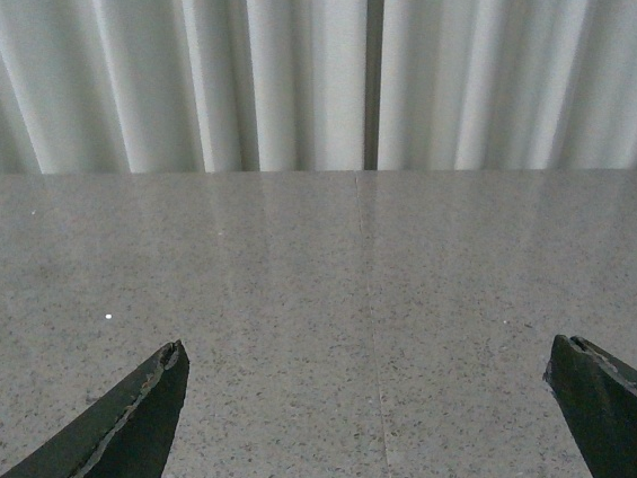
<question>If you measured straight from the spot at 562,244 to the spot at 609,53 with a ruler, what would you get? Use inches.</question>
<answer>About 13.0 inches apart.</answer>
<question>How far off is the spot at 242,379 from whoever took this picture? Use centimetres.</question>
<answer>Looks like 30.0 centimetres.</answer>
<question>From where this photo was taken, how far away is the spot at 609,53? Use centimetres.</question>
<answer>60.8 centimetres, roughly.</answer>
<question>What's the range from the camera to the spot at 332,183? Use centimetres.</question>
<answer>The camera is 61.1 centimetres from the spot at 332,183.</answer>
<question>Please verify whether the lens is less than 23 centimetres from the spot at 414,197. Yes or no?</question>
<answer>No</answer>
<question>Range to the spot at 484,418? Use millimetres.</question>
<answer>268 millimetres or so.</answer>
